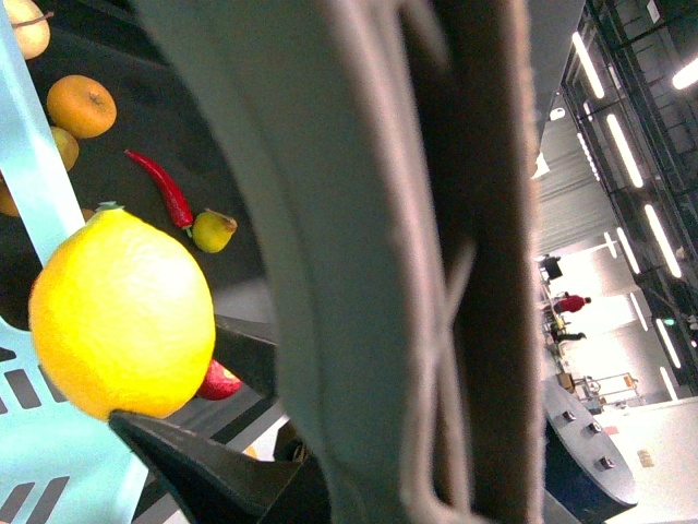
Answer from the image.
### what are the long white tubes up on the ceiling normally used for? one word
lighting

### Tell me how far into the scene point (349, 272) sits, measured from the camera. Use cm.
6.0 cm

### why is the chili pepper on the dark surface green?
it's not green, it's red

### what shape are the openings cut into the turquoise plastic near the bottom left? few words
slanted rectangular slots

